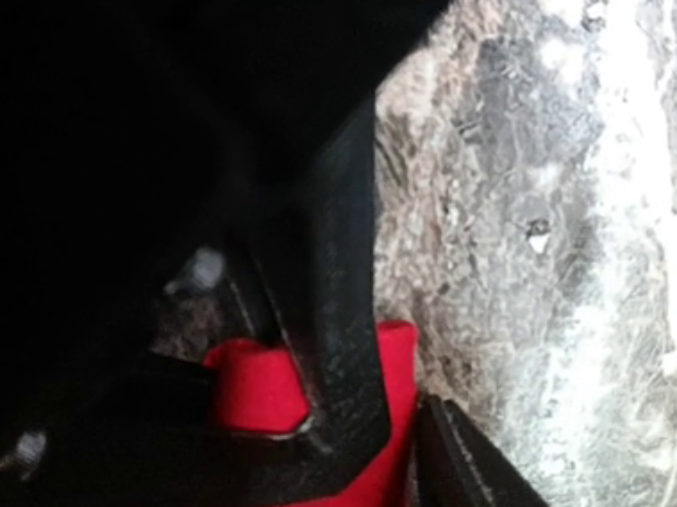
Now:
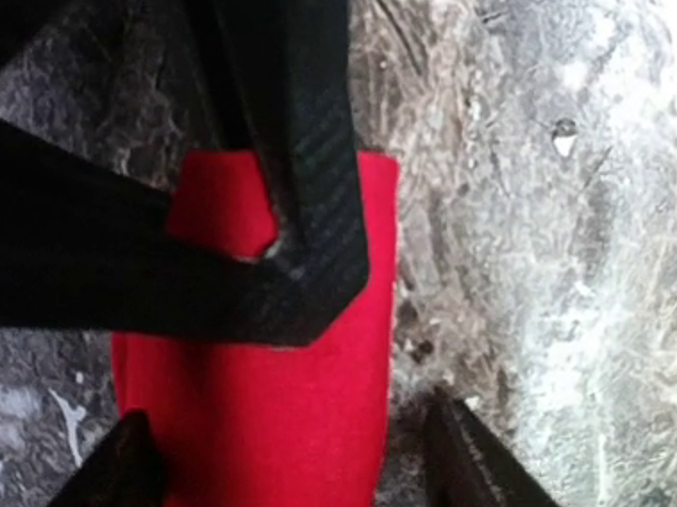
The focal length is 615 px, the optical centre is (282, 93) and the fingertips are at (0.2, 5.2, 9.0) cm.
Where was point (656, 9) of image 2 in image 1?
[628, 107]
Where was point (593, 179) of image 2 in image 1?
[568, 272]
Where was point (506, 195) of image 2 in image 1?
[484, 291]
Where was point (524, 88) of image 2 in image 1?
[499, 193]
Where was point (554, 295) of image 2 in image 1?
[532, 378]
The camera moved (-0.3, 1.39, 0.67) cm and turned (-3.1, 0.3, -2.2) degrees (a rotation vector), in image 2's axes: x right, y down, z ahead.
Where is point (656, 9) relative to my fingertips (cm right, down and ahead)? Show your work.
Same point in image 1: (628, 107)
Lens distortion: too large to triangulate
Depth ≈ 9.0 cm
Right of the camera ≈ 6.3 cm
Down from the camera ≈ -1.4 cm
Offset = (right, down, depth) - fingertips = (6.3, -1.4, 9.0) - (0.2, 5.2, 9.0) = (6.1, -6.6, 0.0) cm
Between the fingers? no
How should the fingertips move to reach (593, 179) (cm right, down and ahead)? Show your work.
Same point in image 1: (568, 272)
Lens distortion: too large to triangulate
Depth ≈ 9.2 cm
Right of the camera ≈ 5.1 cm
Down from the camera ≈ 1.4 cm
Offset = (right, down, depth) - fingertips = (5.1, 1.4, 9.2) - (0.2, 5.2, 9.0) = (4.9, -3.8, 0.2) cm
Between the fingers? no
